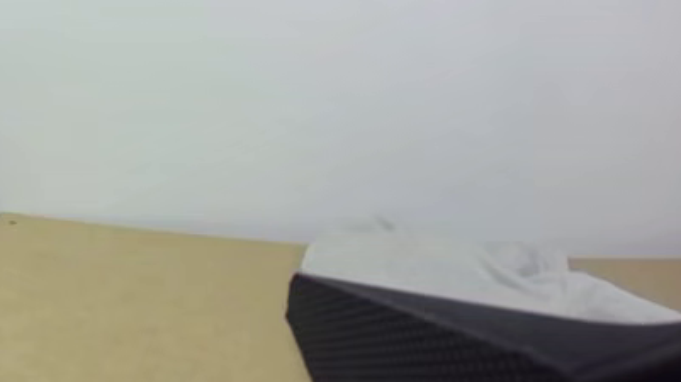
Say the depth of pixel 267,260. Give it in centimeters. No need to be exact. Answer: Around 53cm
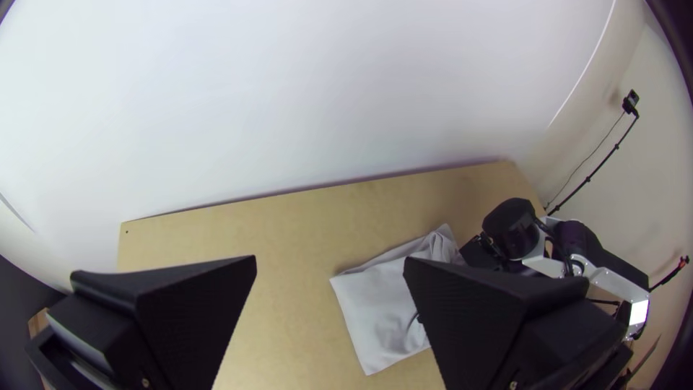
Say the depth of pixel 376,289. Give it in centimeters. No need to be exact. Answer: Around 43cm
